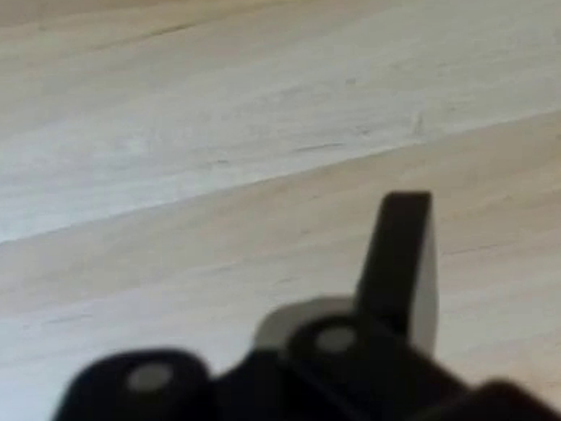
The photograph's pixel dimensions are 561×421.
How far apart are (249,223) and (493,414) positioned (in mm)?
352

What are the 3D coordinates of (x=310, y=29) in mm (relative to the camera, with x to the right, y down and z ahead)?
(11, -68, 404)

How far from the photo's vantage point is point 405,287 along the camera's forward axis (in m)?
0.130

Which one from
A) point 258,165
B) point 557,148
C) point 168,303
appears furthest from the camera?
point 168,303

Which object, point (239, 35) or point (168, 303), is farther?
point (168, 303)

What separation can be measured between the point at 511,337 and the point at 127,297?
0.529ft

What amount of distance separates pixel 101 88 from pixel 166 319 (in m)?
0.104

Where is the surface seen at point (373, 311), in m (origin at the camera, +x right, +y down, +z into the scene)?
(0.011, 0.012, 0.128)

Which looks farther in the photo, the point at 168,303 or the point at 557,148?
the point at 168,303

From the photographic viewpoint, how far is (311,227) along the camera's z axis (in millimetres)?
442

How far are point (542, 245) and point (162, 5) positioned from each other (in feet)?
0.579

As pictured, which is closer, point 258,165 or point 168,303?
point 258,165

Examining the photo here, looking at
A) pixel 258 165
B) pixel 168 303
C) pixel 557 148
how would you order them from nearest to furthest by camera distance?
pixel 557 148 < pixel 258 165 < pixel 168 303

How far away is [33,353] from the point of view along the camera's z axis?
493 millimetres

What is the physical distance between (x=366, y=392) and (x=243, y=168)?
1.076 feet

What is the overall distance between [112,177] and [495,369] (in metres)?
0.178

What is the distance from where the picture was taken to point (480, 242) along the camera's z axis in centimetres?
43.2

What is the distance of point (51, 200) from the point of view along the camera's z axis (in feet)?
1.499

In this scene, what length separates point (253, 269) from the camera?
0.456 metres

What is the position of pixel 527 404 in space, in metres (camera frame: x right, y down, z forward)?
(0.023, 0.018, 0.097)

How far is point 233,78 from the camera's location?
1.373 ft

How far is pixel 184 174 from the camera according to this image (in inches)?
17.37

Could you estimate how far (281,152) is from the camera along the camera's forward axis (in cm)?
42.9
